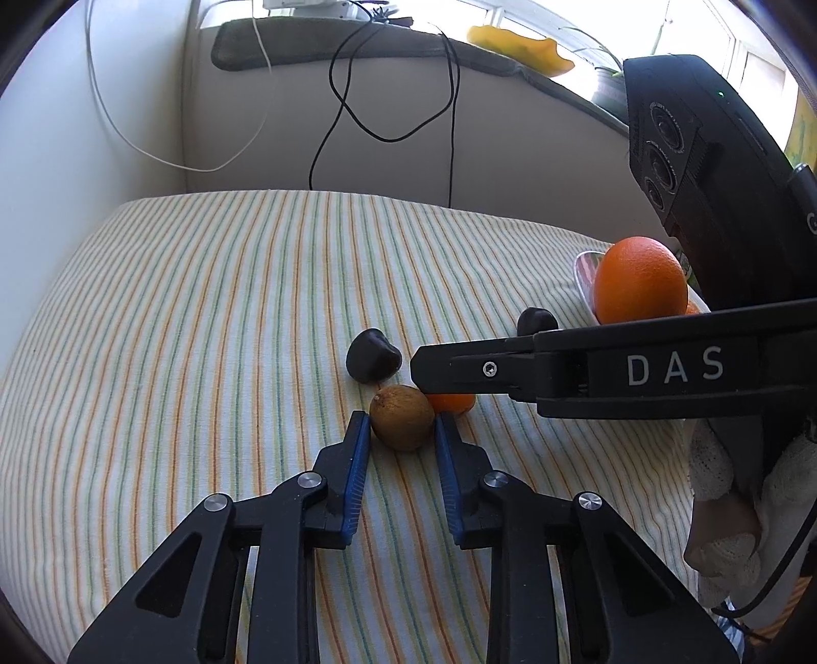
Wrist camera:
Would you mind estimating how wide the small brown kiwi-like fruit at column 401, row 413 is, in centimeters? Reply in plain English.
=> The real-world width of the small brown kiwi-like fruit at column 401, row 413 is close to 2.4 centimeters.
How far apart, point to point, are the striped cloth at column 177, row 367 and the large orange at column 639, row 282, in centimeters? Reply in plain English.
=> Measured in 3D, the distance from the striped cloth at column 177, row 367 to the large orange at column 639, row 282 is 23.5 centimeters.
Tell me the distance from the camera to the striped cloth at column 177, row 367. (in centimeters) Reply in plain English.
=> The striped cloth at column 177, row 367 lies at roughly 12.2 centimeters from the camera.
